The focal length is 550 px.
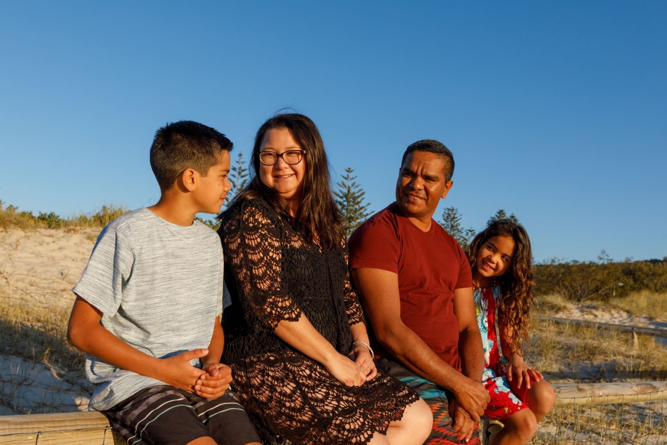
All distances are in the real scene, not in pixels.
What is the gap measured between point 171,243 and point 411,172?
1.61 m

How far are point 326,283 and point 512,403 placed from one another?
4.66ft

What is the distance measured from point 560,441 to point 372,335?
2367 millimetres

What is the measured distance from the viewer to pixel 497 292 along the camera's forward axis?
12.5ft

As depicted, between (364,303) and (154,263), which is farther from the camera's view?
(364,303)

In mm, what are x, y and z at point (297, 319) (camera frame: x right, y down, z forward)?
(-156, 418, 2380)

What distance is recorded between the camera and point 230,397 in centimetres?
223

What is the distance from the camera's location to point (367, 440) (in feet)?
7.25

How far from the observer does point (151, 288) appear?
87.1 inches

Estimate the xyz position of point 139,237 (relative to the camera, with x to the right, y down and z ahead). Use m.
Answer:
(-0.77, 0.06, 2.20)

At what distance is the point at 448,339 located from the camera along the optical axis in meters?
3.11

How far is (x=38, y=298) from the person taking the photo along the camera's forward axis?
6.39 m

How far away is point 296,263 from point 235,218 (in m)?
0.35

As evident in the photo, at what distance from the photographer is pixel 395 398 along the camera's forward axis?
250 cm

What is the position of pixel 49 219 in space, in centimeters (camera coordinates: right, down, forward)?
(-524, -5, 1016)

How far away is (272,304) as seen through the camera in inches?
94.0

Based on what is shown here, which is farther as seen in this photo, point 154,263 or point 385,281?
point 385,281

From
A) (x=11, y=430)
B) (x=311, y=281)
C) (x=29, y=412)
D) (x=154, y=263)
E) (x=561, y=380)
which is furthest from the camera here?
(x=561, y=380)

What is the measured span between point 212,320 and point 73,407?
224cm

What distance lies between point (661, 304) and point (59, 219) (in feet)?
47.4

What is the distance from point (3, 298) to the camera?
233 inches

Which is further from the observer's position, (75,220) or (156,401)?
(75,220)

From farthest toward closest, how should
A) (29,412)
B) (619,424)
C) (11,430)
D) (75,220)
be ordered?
(75,220) > (619,424) > (29,412) > (11,430)
